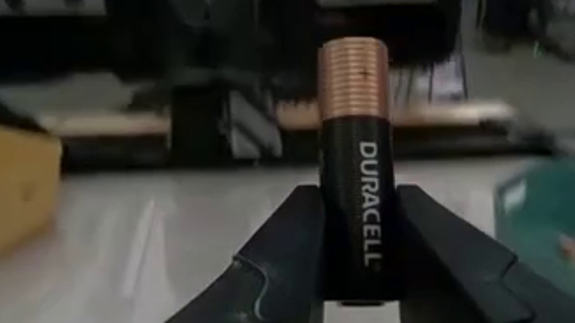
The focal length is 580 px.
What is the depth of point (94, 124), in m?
0.657
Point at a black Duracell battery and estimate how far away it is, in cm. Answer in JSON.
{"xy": [351, 191], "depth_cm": 10.0}
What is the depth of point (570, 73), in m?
3.955
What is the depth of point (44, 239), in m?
0.453
